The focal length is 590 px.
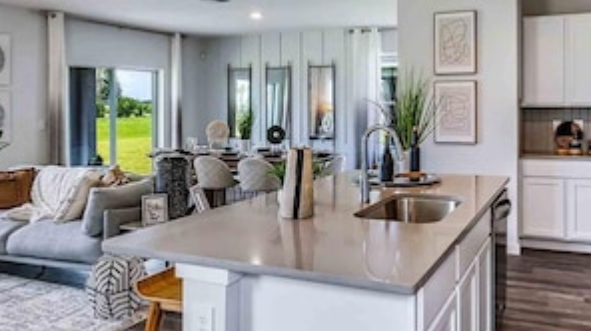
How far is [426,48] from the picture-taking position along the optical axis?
17.5 ft

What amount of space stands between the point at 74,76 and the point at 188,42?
7.65 ft

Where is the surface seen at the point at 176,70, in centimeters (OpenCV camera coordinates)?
(-185, -153, 937)

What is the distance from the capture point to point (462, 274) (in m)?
2.36

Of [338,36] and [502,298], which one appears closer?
[502,298]

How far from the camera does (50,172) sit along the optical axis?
5.21 meters

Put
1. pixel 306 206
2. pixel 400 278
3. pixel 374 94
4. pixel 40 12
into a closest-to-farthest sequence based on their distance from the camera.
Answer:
pixel 400 278, pixel 306 206, pixel 40 12, pixel 374 94

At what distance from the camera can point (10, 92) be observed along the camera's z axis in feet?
22.8

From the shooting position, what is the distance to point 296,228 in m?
2.39

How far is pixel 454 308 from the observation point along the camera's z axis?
221 cm

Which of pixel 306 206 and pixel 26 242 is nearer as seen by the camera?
pixel 306 206

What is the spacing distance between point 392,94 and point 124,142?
400 cm

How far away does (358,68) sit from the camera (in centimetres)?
857

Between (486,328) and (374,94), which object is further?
(374,94)

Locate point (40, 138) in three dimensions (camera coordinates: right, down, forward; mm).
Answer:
(-3044, -358, 7376)

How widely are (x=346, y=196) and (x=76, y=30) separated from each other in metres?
5.89

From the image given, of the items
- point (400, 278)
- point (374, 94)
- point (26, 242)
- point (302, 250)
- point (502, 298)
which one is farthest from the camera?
point (374, 94)

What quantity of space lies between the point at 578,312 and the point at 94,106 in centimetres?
668

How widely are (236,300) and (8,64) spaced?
237 inches

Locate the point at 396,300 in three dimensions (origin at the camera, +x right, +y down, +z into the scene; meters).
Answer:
(0.30, 0.39, 1.74)

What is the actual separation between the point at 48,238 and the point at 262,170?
194 cm

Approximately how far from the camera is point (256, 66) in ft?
31.0

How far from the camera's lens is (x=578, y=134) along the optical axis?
5401 millimetres
